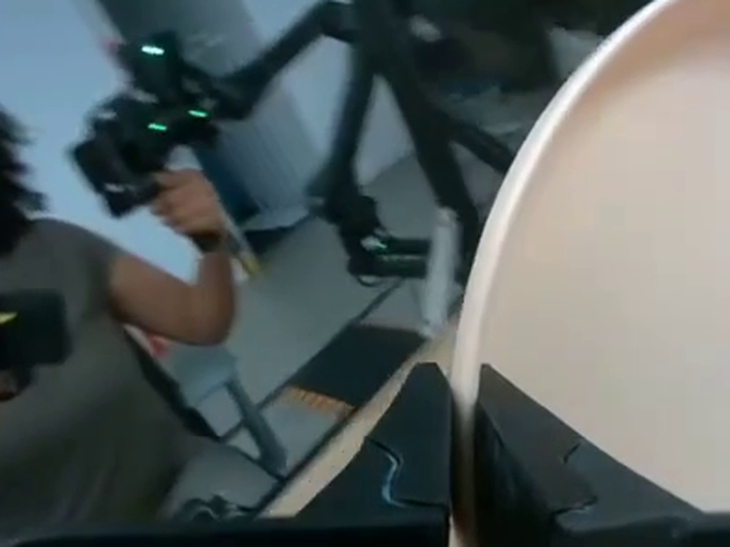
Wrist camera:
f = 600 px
> Estimate how far from the lens the spot at <272, 224> is. Use meters. No need to be exact. Digits only.
4.9
> Compared with the spot at <632, 425>, is the spot at <257, 176> closer to the camera?
No.
> Which is farther out, the spot at <246, 200> or the spot at <58, 36>?
spot at <246, 200>
